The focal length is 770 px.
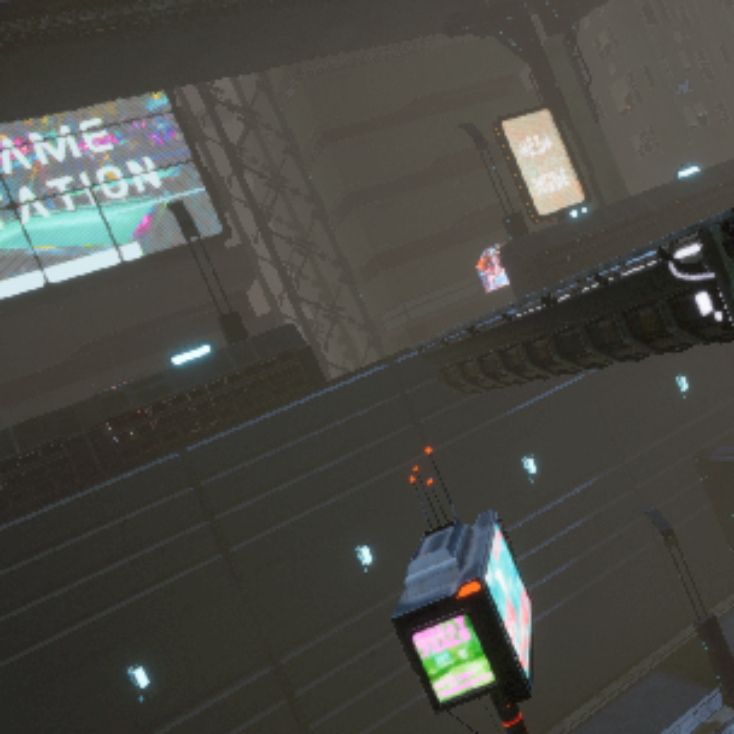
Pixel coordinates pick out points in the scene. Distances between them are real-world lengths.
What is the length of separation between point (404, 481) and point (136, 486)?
22.5 feet

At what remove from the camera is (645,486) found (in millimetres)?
24406

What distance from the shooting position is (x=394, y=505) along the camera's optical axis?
73.7 ft

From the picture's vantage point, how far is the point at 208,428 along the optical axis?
22.2m

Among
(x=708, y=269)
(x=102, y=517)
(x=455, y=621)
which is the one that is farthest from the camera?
(x=102, y=517)

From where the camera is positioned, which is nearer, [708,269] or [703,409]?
[708,269]

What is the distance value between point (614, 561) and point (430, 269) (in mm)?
16137

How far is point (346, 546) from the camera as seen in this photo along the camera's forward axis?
72.2ft

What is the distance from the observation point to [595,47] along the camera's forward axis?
42372 millimetres

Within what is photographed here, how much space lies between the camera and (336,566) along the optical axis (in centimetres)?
2189

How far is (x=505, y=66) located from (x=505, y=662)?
113ft

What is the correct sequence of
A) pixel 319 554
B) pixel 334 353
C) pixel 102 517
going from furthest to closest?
pixel 334 353 > pixel 319 554 > pixel 102 517

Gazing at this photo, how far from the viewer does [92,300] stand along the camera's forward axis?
31.4 metres

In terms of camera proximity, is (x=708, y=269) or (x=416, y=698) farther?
(x=416, y=698)

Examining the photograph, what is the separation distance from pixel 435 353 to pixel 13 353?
54.8 feet

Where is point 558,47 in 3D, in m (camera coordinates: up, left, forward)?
(12.52, -7.54, 28.94)

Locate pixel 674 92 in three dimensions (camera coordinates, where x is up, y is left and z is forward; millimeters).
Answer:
(14577, -16313, 38171)

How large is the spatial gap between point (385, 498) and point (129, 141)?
1844cm

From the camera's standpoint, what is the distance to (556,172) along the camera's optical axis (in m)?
37.2

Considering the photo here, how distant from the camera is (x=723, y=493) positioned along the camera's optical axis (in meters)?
24.1

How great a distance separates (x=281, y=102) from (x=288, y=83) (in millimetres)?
1308

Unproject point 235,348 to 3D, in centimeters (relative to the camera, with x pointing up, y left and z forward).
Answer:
(54, 342, 2272)

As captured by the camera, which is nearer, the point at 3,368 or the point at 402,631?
the point at 402,631
